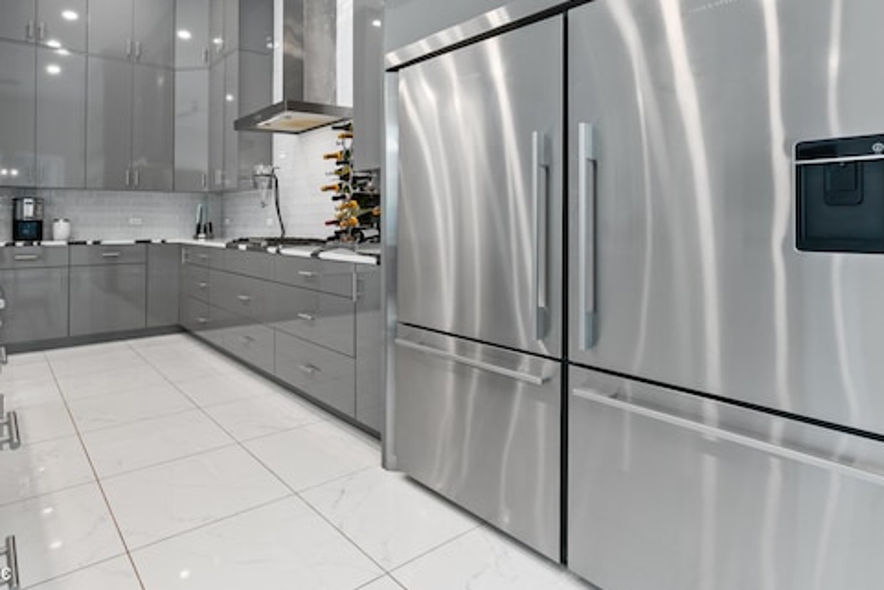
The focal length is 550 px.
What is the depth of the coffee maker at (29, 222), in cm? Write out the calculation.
Opposite edges: (27, 196), (27, 242)
Actual size ≈ 36.9 cm
Size in pixels = 242 - 196 = 46 px
Distance from the camera = focal length × actual size / size in pixels = 550 × 36.9 / 46 = 441.2 cm
